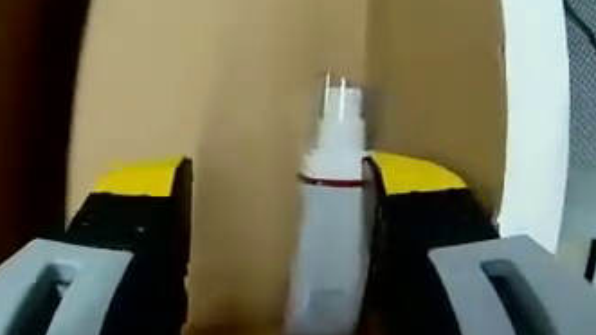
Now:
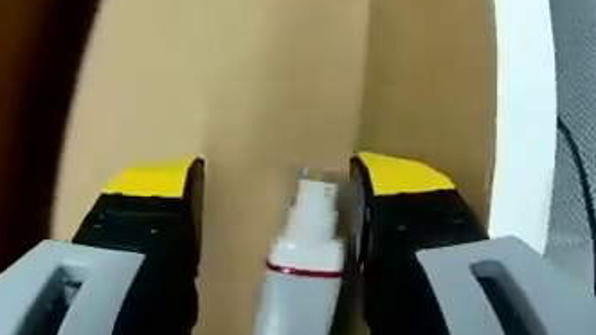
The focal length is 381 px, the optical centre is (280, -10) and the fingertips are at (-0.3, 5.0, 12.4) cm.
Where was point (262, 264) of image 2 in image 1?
[296, 178]
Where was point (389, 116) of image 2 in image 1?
[396, 57]
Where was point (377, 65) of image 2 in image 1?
out of view
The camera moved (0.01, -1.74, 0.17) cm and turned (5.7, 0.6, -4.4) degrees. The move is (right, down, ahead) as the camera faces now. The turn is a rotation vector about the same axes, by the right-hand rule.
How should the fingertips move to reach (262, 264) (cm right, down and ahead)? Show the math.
Match in image 1: (296, 178)
Lens distortion: too large to triangulate
Estimated depth ≈ 12.8 cm
Right of the camera ≈ -0.7 cm
Down from the camera ≈ 11.4 cm
From the fingertips = (right, down, depth) - fingertips = (-0.7, 11.4, 12.8) - (-0.3, 5.0, 12.4) = (-0.4, 6.4, 0.4) cm
Would closing now pinch that exact spot? no
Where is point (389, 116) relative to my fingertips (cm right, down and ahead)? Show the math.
Match in image 1: (396, 57)
Lens distortion: too large to triangulate
Estimated depth ≈ 13.6 cm
Right of the camera ≈ 4.2 cm
Down from the camera ≈ 4.8 cm
From the fingertips = (right, down, depth) - fingertips = (4.2, 4.8, 13.6) - (-0.3, 5.0, 12.4) = (4.5, -0.2, 1.2) cm
Would closing now pinch that exact spot? maybe
